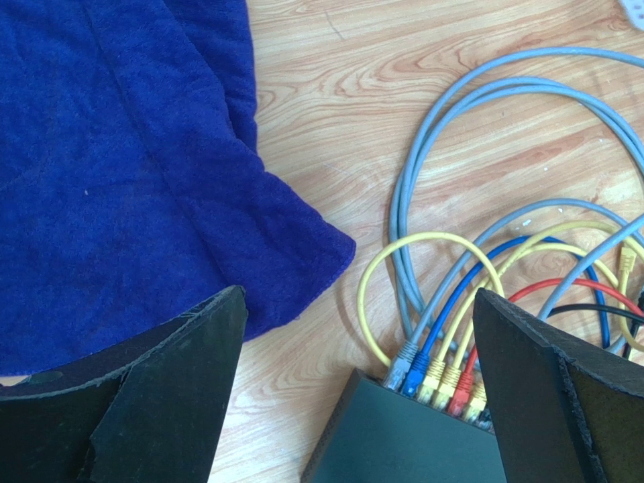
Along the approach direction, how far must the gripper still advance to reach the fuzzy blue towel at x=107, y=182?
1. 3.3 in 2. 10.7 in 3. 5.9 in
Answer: 3.
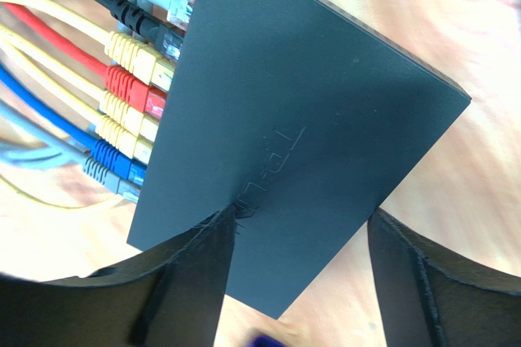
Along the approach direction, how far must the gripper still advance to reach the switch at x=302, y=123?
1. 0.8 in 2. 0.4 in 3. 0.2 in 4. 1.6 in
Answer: 1.
